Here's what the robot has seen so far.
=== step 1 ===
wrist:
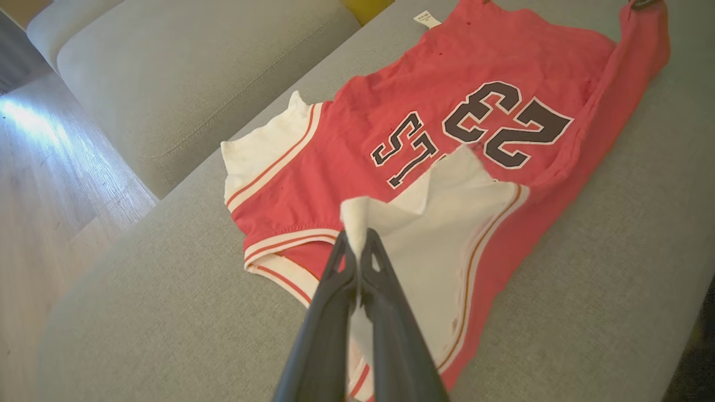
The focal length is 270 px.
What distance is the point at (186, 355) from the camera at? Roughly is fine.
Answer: 0.23 meters
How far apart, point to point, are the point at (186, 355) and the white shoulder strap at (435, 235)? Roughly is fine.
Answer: 0.23 meters
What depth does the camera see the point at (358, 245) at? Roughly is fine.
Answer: 0.09 meters
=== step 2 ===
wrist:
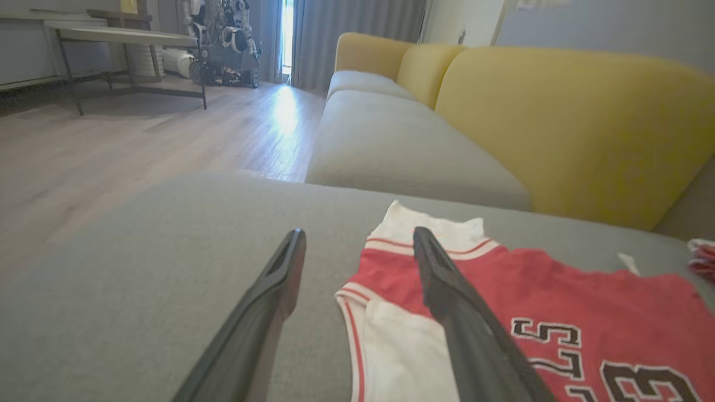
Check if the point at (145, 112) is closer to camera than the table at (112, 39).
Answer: No
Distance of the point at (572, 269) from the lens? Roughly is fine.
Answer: 0.31 meters
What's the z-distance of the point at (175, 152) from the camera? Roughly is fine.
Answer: 1.30 meters
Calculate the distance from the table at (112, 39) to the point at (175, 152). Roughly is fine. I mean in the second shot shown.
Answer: 0.81 meters
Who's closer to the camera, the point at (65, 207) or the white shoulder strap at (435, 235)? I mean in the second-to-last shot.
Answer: The white shoulder strap at (435, 235)
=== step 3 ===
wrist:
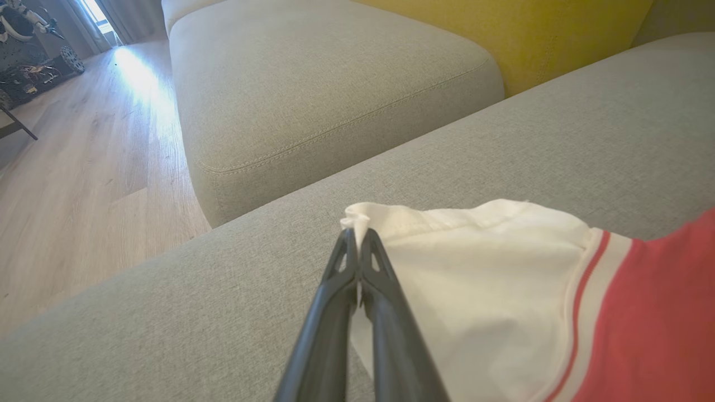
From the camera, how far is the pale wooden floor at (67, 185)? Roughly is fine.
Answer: 1.02 meters
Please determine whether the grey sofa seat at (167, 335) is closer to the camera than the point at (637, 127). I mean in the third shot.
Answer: Yes
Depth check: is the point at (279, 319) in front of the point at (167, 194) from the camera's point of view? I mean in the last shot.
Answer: Yes
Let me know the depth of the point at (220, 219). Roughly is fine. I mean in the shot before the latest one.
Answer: 0.33 meters
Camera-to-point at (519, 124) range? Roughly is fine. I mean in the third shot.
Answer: 0.27 meters
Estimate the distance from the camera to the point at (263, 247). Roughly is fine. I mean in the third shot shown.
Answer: 0.22 meters
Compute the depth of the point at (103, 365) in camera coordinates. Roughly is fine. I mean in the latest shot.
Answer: 0.17 meters
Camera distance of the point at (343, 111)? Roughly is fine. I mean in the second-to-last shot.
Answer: 1.01 meters
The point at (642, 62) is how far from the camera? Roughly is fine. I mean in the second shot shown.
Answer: 0.53 meters
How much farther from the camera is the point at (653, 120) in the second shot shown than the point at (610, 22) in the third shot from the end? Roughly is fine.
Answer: 0.22 meters
